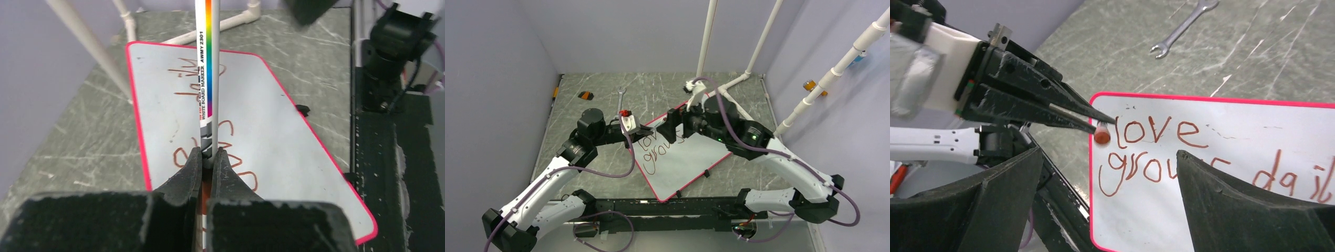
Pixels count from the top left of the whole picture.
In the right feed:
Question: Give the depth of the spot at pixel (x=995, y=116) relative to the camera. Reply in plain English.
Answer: It's about 0.179 m away.

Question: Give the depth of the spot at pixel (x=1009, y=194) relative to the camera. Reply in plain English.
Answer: It's about 0.105 m away.

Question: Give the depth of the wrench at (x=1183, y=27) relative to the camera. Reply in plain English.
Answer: It's about 0.579 m away.

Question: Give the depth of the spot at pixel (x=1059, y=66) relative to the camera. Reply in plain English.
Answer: It's about 0.659 m away.

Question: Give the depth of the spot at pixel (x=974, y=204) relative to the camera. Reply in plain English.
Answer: It's about 0.080 m away.

